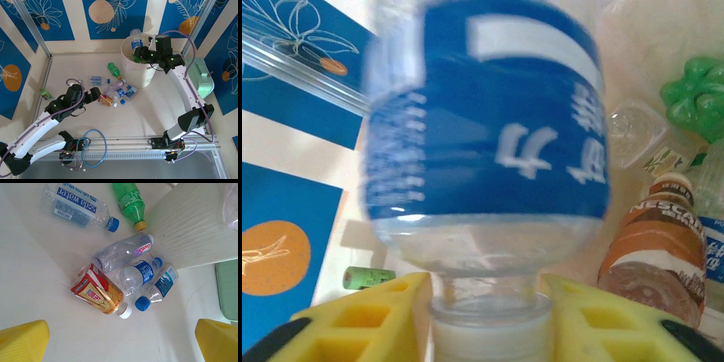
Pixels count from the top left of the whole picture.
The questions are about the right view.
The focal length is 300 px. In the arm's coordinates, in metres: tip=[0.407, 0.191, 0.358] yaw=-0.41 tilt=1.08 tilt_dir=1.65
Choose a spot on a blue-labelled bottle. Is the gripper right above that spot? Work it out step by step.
Blue-labelled bottle: pixel (486, 128)
Where the gripper would land: (485, 286)
Offset right in the picture ≈ 0.027 m
Offset up in the picture ≈ 0.033 m
Picture right, in the arm's axes = (cos(yaw), sin(yaw)) = (cos(-0.41), sin(-0.41)) = (0.917, -0.399)
Picture up, in the arm's axes = (-sin(yaw), cos(yaw)) = (0.399, 0.917)
Move = offset right * picture right + offset up * picture up = 0.027 * (0.917, -0.399) + 0.033 * (0.399, 0.917) = (0.038, 0.019) m
New position = tip + move = (0.407, 0.191) + (0.038, 0.019) = (0.445, 0.210) m
Length of the move = sqrt(0.038^2 + 0.019^2) = 0.042 m
Lined up (within 0.02 m)? 0.042 >= 0.02, so no
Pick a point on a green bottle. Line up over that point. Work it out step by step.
Green bottle: pixel (693, 94)
Where the gripper would land: (485, 286)
Offset right in the picture ≈ 0.068 m
Offset up in the picture ≈ 0.158 m
Picture right, in the arm's axes = (cos(yaw), sin(yaw)) = (cos(-0.41), sin(-0.41)) = (0.917, -0.399)
Picture up, in the arm's axes = (-sin(yaw), cos(yaw)) = (0.399, 0.917)
Move = offset right * picture right + offset up * picture up = 0.068 * (0.917, -0.399) + 0.158 * (0.399, 0.917) = (0.125, 0.118) m
New position = tip + move = (0.407, 0.191) + (0.125, 0.118) = (0.532, 0.309) m
Length of the move = sqrt(0.125^2 + 0.118^2) = 0.172 m
Already lined up (within 0.02 m)? 0.172 >= 0.02, so no
